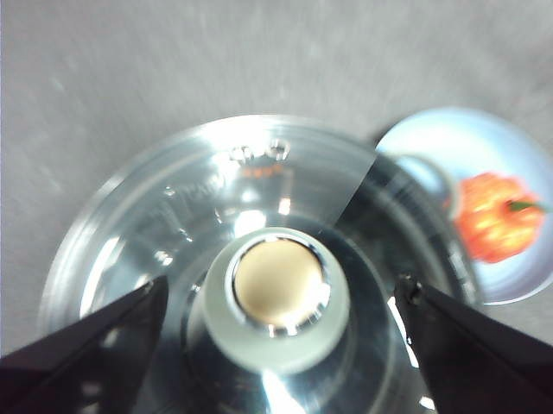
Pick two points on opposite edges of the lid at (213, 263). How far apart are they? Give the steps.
Physical size ≈ 24.2 cm
Opposite edges: (54, 263), (469, 265)
Size in pixels = √((469 − 54)² + (265 − 263)²) = 415 px
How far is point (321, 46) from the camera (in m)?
0.495
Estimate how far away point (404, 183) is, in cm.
26.0
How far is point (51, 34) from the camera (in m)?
0.476
